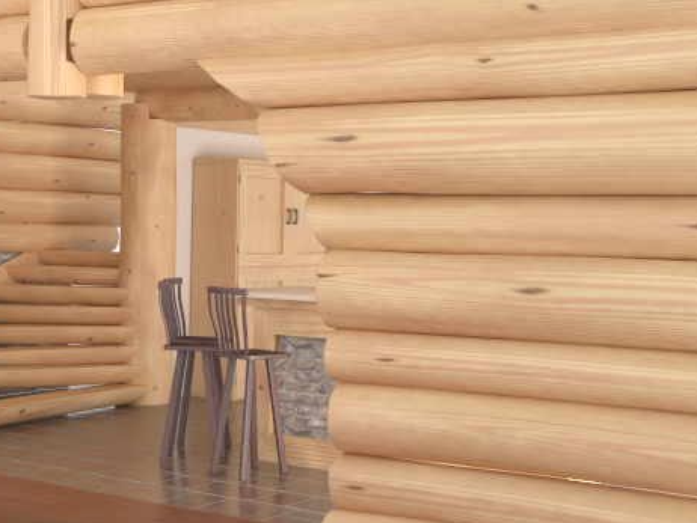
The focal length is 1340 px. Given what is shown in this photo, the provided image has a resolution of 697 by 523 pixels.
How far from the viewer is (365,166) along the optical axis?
7.47 meters

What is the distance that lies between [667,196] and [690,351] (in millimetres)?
776

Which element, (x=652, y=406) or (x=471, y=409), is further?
(x=471, y=409)

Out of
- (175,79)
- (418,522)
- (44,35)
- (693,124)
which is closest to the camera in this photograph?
(693,124)

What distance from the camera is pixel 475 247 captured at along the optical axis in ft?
23.9

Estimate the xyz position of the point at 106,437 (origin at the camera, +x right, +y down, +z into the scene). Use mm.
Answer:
(-1967, 1432, 10824)

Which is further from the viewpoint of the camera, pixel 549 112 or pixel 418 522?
pixel 418 522

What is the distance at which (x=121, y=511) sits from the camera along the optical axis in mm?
8119

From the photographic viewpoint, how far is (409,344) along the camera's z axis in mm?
7413

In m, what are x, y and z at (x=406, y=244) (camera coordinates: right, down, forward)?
(0.32, -0.09, 7.52)

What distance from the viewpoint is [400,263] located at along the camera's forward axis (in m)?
7.43

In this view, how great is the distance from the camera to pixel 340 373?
7650 millimetres

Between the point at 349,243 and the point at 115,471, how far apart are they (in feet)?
9.32

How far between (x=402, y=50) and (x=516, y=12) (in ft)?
2.43

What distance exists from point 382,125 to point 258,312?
2958 mm

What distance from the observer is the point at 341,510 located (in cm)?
769

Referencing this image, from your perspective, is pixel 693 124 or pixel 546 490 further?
pixel 546 490

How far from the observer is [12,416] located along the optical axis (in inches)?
438

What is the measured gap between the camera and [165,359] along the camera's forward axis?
1292 cm

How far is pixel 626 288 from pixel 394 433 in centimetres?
156

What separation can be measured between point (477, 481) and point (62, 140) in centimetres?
774

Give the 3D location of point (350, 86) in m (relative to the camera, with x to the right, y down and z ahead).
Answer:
(0.01, -1.00, 7.63)

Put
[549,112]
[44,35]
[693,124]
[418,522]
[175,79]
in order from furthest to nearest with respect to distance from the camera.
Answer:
1. [175,79]
2. [44,35]
3. [418,522]
4. [549,112]
5. [693,124]
